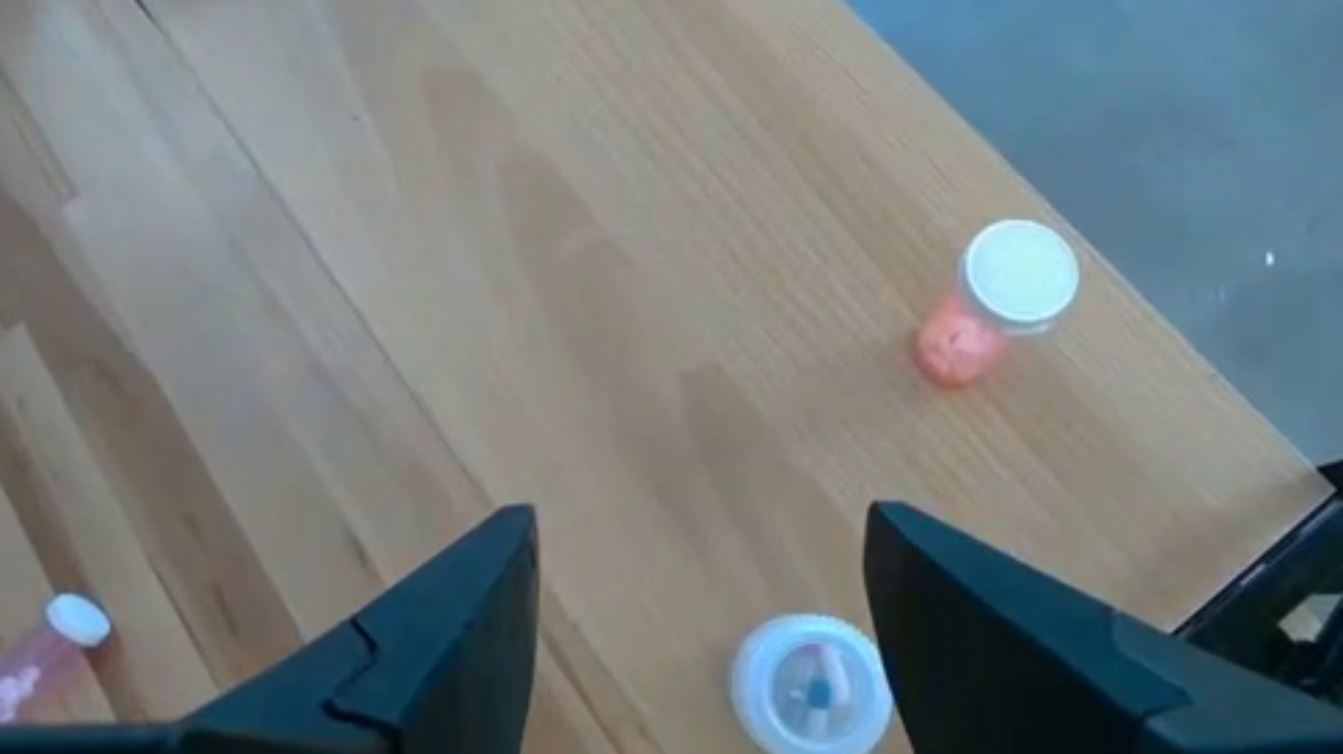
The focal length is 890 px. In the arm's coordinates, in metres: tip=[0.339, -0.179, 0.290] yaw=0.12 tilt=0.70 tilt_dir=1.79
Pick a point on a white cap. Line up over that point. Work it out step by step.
White cap: at (813, 700)
Going straight down, the gripper lands at: (711, 626)
Offset right in the image ≈ 0.021 m
Offset up in the image ≈ -0.020 m
Image right, in the arm's axes = (cos(yaw), sin(yaw)) = (cos(0.12), sin(0.12)) = (0.993, 0.120)
Image up, in the arm's axes = (-sin(yaw), cos(yaw)) = (-0.120, 0.993)
Move = offset right × image right + offset up × image up = 0.021 × (0.993, 0.120) + (-0.020) × (-0.120, 0.993) = (0.023, -0.017) m
New position = tip + move = (0.339, -0.179) + (0.023, -0.017) = (0.362, -0.196) m
Distance to move = √(0.023² + (-0.017)²) = 0.029 m
Already lined up (within 0.02 m)? 0.029 ≥ 0.02, so no
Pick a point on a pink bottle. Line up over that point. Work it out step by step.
Pink bottle: at (1008, 301)
Going straight down, the gripper lands at: (711, 626)
Offset right in the image ≈ 0.071 m
Offset up in the image ≈ 0.069 m
Image right, in the arm's axes = (cos(yaw), sin(yaw)) = (cos(0.12), sin(0.12)) = (0.993, 0.120)
Image up, in the arm's axes = (-sin(yaw), cos(yaw)) = (-0.120, 0.993)
Move = offset right × image right + offset up × image up = 0.071 × (0.993, 0.120) + 0.069 × (-0.120, 0.993) = (0.062, 0.077) m
New position = tip + move = (0.339, -0.179) + (0.062, 0.077) = (0.401, -0.102) m
Distance to move = √(0.062² + 0.077²) = 0.099 m
Already lined up (within 0.02 m)? 0.099 ≥ 0.02, so no
